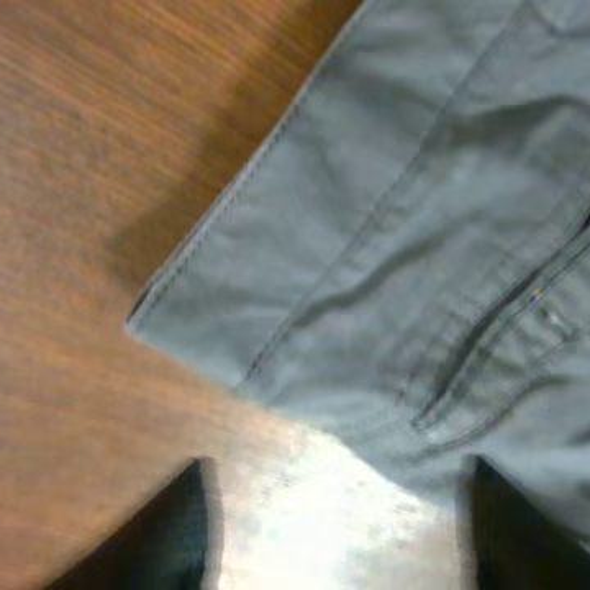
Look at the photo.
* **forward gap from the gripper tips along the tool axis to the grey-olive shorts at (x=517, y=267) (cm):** 9.7
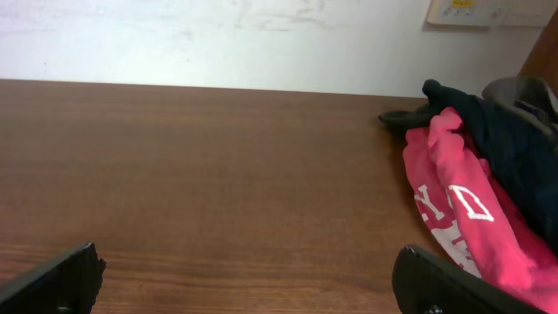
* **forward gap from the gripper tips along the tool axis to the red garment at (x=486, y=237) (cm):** 13.8
